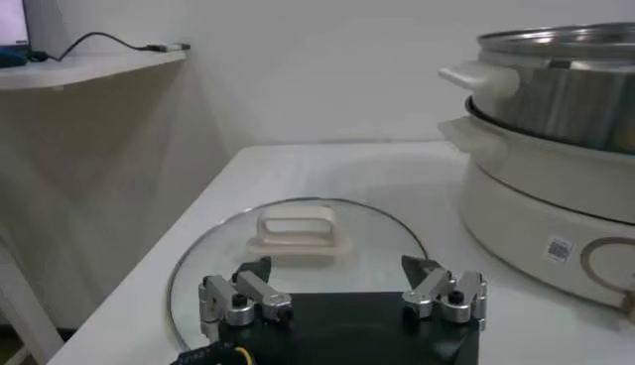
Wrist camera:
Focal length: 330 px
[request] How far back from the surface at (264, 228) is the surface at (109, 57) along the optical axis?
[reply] 20.8 cm.
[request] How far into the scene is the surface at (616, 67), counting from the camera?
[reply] 21.4 cm.
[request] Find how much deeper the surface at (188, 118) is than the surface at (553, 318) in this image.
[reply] 44.4 cm.
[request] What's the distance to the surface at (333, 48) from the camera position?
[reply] 64.0 cm.
